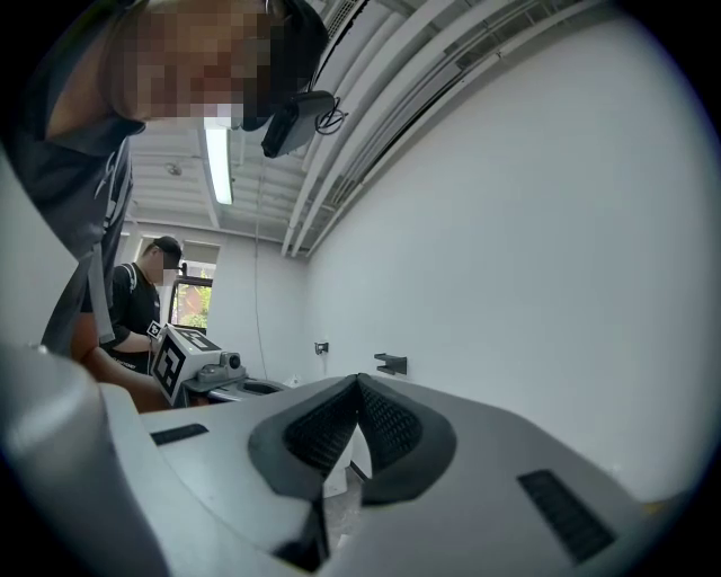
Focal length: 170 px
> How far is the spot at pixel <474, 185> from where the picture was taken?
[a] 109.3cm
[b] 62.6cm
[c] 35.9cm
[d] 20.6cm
[b] 62.6cm
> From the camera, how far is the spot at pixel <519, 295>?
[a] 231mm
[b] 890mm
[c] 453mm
[c] 453mm
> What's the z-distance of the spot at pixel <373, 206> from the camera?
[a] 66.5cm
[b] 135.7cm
[b] 135.7cm
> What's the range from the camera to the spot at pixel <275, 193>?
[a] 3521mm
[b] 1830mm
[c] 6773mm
[b] 1830mm
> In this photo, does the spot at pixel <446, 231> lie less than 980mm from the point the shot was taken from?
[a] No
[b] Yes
[b] Yes
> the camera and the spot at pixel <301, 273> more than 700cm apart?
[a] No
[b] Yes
[a] No
